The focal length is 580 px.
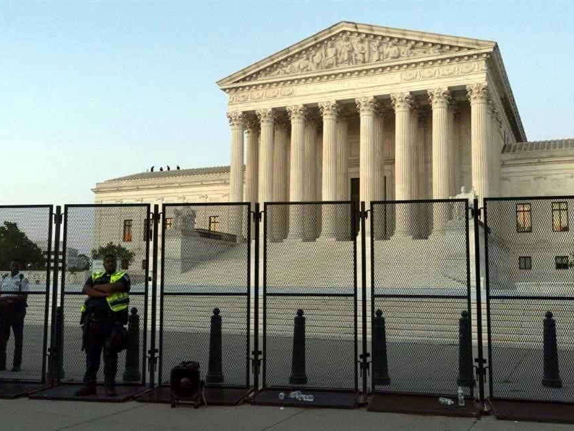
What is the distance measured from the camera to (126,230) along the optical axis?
12065 mm

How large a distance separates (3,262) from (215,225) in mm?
7099

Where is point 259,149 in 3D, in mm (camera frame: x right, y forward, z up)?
(-2682, 56443, 6452)

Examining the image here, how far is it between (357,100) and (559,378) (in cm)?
4080

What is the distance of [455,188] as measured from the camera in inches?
1940

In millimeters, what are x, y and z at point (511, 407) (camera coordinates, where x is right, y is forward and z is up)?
(3515, 9020, -2993)

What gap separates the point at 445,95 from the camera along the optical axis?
4647 centimetres

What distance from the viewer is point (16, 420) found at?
27.3ft

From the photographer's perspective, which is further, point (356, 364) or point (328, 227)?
point (328, 227)

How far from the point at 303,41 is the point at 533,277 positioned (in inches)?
1757

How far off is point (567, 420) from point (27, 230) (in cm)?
1012

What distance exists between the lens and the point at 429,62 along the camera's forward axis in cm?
4730

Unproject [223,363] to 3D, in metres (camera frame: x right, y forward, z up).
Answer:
(-1.45, 13.19, -3.37)

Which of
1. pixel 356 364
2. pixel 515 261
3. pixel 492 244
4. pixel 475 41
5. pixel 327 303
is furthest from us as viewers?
pixel 475 41

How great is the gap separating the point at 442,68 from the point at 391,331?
3380 centimetres

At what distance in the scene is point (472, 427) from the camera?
7.93 m

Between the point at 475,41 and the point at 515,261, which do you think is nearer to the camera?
the point at 515,261

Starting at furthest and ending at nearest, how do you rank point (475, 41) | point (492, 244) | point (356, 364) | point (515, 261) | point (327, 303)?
point (475, 41), point (327, 303), point (515, 261), point (492, 244), point (356, 364)

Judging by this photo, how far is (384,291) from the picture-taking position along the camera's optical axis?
11.5m

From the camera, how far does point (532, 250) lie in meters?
9.09

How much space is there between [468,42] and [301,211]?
72.3ft

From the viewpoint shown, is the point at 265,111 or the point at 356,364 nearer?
the point at 356,364

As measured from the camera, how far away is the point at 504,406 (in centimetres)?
908
